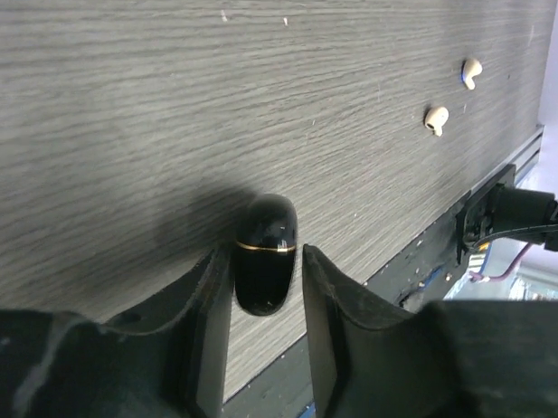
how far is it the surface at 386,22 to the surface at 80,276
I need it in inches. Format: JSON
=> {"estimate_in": 8.4}
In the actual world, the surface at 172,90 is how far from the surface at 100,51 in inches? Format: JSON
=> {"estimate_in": 1.0}
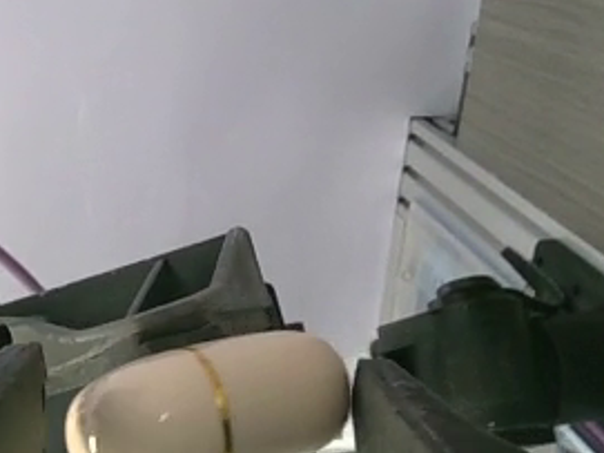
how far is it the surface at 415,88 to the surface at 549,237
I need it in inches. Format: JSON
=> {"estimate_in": 8.5}
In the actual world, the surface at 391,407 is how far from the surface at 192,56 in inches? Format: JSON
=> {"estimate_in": 23.3}
